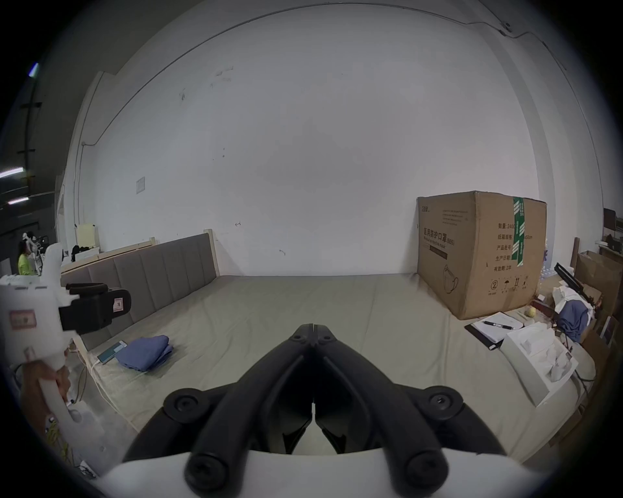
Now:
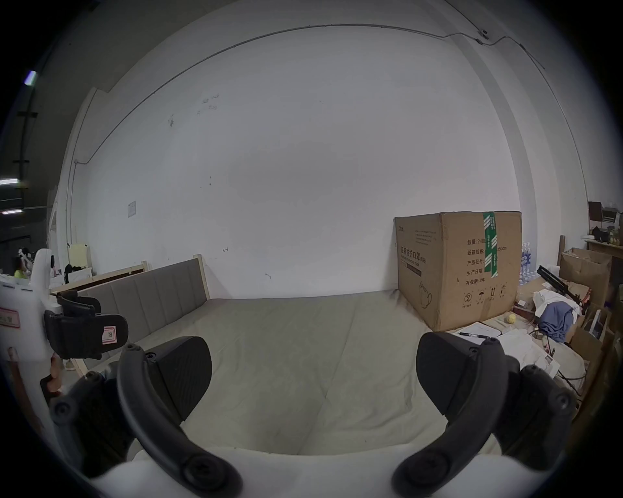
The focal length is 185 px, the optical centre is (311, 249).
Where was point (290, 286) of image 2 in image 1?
[305, 263]
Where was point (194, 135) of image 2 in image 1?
[207, 107]
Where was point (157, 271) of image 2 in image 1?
[165, 246]
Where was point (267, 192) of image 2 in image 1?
[284, 164]
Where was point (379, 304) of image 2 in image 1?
[399, 287]
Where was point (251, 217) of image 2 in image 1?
[266, 189]
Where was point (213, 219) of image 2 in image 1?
[226, 191]
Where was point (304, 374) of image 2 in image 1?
hidden
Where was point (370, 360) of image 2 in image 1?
[395, 345]
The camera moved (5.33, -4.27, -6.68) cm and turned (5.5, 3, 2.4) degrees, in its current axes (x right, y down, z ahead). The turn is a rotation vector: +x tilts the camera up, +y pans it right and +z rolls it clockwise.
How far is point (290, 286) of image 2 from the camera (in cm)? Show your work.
Same point in image 1: (305, 263)
Lens distortion: small
Corrected for the turn = (305, 263) rotated by (-5.5, -3, -2.4) degrees = (296, 282)
Parallax in x = 296 - 290 = 6 px, too small to triangulate
Depth ≈ 130.7 cm
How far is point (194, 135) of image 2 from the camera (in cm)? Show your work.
Same point in image 1: (207, 107)
Lens distortion: too large to triangulate
Depth ≈ 125.9 cm
